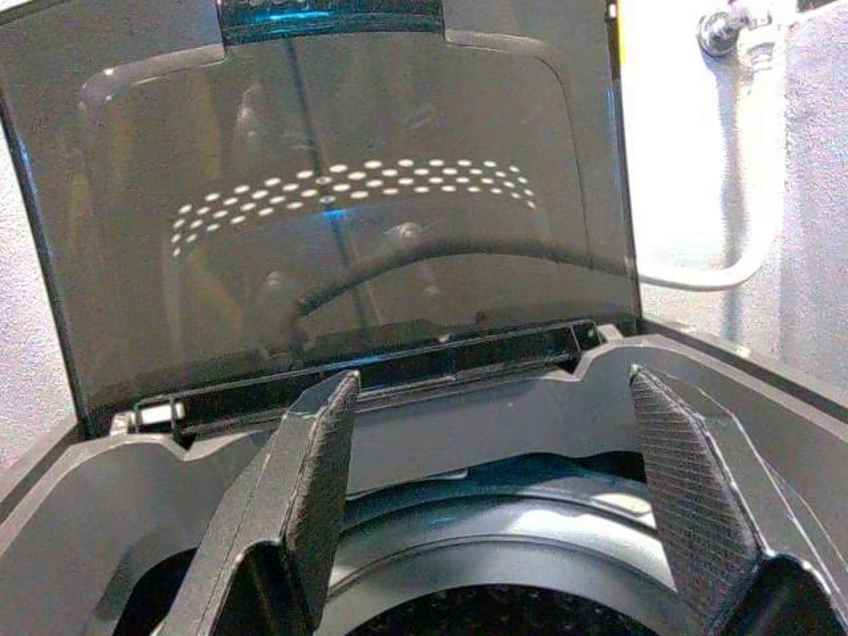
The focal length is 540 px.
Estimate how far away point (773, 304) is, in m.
0.720
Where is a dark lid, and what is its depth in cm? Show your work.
Pixel: (301, 184)
Opposite edges: (30, 213), (620, 145)
Size in pixels = sqrt((620 - 30)**2 + (213 - 145)**2) = 594 px
Physical size ~ 41.6 cm
Depth = focal length * physical size / size in pixels = 540 * 41.6 / 594 = 37.8 cm
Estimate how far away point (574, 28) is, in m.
0.397
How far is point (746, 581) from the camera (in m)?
0.067
